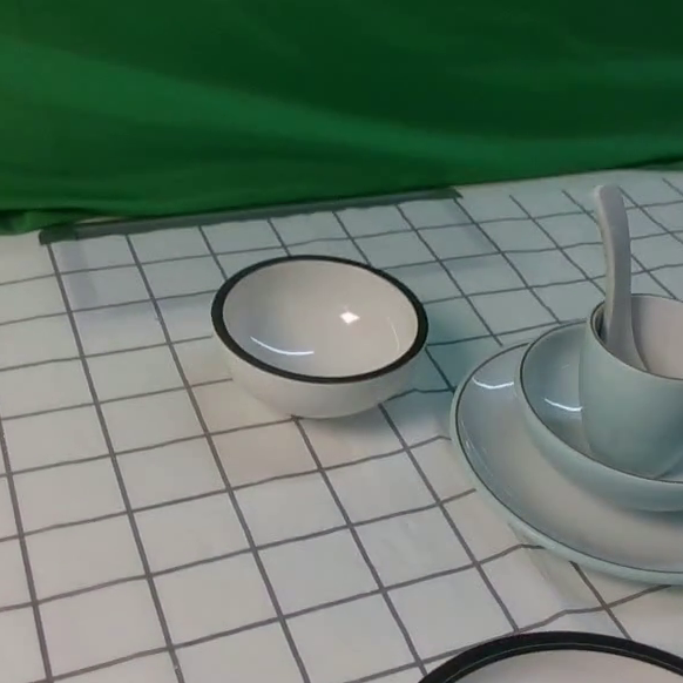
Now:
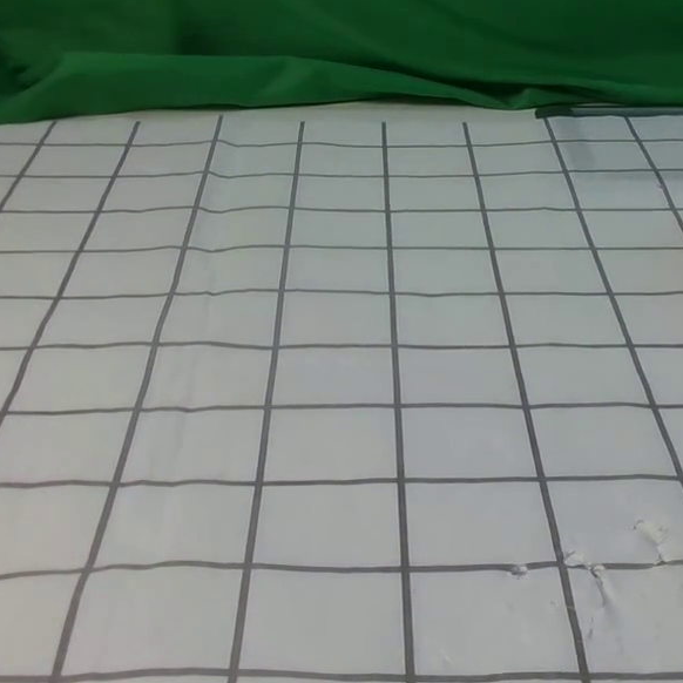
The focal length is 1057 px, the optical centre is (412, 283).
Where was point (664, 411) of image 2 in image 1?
[158, 578]
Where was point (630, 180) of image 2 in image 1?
[131, 314]
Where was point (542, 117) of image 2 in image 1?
[46, 244]
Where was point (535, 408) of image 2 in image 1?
[44, 603]
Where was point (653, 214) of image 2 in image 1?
[152, 352]
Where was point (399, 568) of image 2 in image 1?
out of view
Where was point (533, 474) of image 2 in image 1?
[42, 676]
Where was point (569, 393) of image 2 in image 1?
[75, 578]
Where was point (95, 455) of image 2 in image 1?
out of view
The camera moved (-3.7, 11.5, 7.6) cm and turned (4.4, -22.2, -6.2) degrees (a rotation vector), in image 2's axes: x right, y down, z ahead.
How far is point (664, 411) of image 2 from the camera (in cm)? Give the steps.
Match in image 1: (158, 578)
Lens distortion: small
With the camera's turn undone = (158, 578) rotated by (-4.4, 22.2, 6.2) degrees = (537, 653)
Shift in y = 653 - 411 = 242 px
Pixels from centre = 653 - 283 = 370 px
Depth = (focal length · move down - pixels from centre · move ahead) / shift = (1057 · 11.5 - 370 · 7.6) / 242 = (12155.5 - 2812) / 242 = 9343.5 / 242 = 38.6 cm
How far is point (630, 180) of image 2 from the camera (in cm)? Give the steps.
Match in image 1: (131, 314)
Lens distortion: small
With the camera's turn undone = (131, 314) rotated by (-4.4, 22.2, 6.2) degrees = (541, 387)
Shift in y = 387 - 180 = 207 px
Pixels from centre = 387 - 283 = 104 px
Depth = (focal length · move down - pixels from centre · move ahead) / shift = (1057 · 11.5 - 104 · 7.6) / 207 = (12155.5 - 790.4) / 207 = 11365.1 / 207 = 54.9 cm
